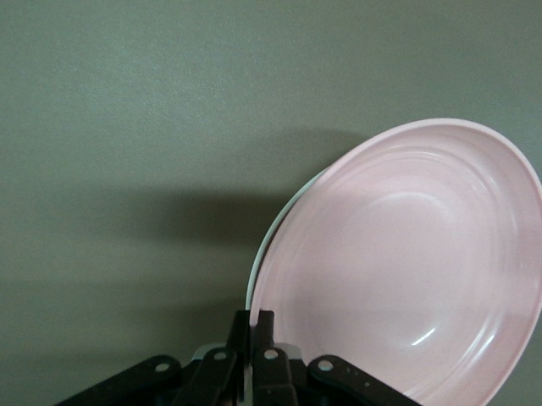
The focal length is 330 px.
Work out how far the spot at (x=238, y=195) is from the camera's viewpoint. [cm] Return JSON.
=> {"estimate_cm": 19.9}
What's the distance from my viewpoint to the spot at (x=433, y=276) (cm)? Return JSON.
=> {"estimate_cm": 19.9}
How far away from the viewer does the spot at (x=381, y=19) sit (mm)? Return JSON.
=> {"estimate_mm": 196}
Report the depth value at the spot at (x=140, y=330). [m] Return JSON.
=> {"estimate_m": 0.202}
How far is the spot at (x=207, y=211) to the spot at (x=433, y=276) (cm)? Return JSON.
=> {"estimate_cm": 14.2}
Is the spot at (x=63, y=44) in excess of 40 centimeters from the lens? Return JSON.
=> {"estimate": false}
